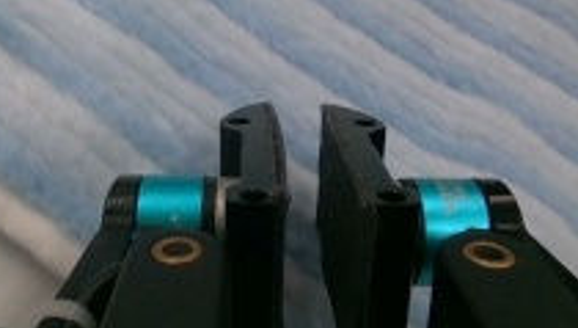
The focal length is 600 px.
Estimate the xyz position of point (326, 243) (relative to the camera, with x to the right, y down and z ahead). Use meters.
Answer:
(0.005, 0.012, 0.093)

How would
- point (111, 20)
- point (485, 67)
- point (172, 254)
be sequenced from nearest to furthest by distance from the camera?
point (172, 254), point (111, 20), point (485, 67)

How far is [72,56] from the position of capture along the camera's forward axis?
0.385 ft

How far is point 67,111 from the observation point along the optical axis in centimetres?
11.2

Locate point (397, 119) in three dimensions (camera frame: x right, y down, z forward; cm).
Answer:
(2.2, -0.9, 12.6)

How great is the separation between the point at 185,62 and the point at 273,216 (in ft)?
0.198

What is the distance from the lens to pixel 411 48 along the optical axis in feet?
0.480

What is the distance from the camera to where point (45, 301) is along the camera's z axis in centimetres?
9.6

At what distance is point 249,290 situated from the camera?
0.255ft

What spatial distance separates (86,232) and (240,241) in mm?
39

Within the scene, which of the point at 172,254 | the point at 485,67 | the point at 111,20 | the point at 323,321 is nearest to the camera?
the point at 172,254

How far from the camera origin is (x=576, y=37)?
16.6 cm

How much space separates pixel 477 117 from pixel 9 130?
0.098 metres

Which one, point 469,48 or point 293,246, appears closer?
point 293,246

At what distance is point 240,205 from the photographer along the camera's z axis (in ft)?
0.246

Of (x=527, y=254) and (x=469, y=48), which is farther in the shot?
(x=469, y=48)

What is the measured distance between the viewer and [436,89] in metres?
0.143

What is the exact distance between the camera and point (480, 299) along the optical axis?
6.3 centimetres

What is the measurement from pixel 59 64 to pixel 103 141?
0.064ft

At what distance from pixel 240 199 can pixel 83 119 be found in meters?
0.051

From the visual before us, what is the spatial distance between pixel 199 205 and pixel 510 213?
0.041 meters

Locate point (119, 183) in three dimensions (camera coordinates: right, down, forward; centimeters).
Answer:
(-2.3, 0.3, 8.1)

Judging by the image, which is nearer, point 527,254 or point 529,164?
point 527,254
